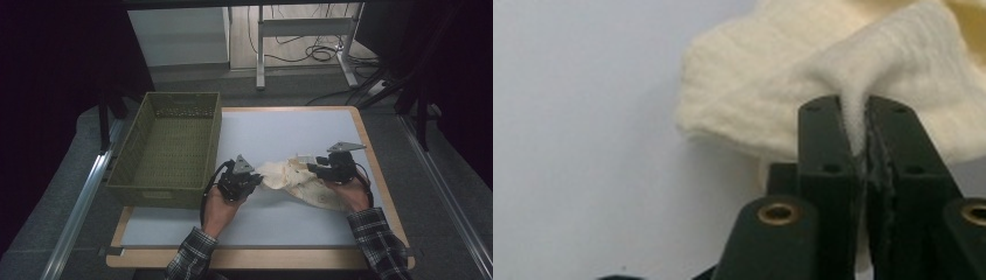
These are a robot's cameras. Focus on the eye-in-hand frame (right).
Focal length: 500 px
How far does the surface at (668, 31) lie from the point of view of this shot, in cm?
approximately 24.5 cm
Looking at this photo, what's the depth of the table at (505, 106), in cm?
approximately 22.9 cm
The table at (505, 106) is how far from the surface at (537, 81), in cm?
approximately 1.7 cm
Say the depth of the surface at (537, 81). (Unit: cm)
approximately 23.5 cm
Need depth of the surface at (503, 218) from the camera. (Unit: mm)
approximately 198 mm
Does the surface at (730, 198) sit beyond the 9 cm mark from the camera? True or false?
true
